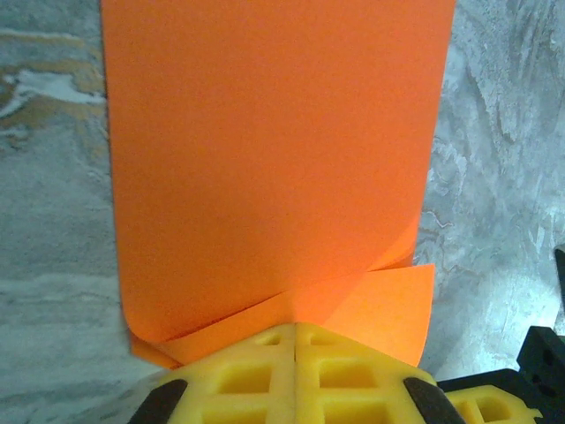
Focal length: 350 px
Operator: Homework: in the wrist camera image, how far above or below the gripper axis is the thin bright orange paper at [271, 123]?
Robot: 57 mm up
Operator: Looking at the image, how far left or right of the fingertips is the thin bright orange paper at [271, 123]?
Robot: 5 mm to the left
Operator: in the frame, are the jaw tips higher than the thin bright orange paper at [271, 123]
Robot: No
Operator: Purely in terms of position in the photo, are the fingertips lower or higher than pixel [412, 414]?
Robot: Higher
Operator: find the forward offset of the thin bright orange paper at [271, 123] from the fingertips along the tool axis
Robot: About 8 mm
